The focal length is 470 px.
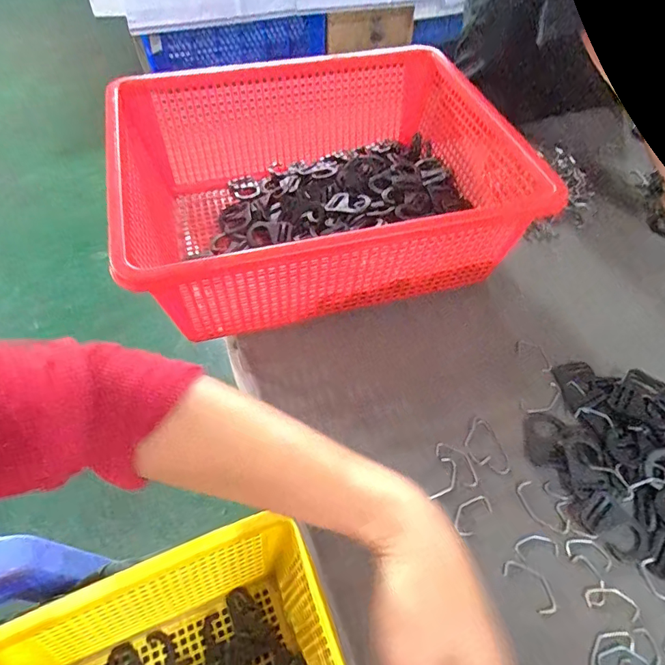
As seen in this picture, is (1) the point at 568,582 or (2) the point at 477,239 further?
(2) the point at 477,239

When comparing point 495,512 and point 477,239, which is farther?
point 477,239

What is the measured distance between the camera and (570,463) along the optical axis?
1.266ft

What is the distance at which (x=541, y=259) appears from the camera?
542 mm

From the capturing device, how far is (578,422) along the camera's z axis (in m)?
0.409

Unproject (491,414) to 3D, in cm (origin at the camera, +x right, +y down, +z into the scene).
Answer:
(14.2, 7.4, 41.8)

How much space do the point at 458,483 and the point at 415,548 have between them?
0.561ft

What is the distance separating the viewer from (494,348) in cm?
46.2

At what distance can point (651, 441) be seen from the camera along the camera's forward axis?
39.1 cm

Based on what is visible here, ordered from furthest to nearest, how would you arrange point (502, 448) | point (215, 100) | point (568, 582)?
1. point (215, 100)
2. point (502, 448)
3. point (568, 582)

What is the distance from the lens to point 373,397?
16.54 inches

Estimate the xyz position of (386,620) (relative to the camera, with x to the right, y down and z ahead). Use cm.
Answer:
(2.5, 13.2, 21.4)

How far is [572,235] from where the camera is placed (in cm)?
57.6

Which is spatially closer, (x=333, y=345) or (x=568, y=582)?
(x=568, y=582)

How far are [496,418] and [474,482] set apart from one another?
65 millimetres

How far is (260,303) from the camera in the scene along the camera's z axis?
0.423 m

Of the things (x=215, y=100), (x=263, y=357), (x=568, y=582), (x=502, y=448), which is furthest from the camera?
(x=215, y=100)

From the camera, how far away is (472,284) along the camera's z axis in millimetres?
502

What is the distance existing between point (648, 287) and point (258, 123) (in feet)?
1.674

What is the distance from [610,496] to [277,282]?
12.59 inches

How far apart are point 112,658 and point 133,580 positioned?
0.111 metres

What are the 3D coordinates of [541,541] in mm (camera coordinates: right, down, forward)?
(158, 157, 352)

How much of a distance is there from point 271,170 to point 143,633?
52.3 cm
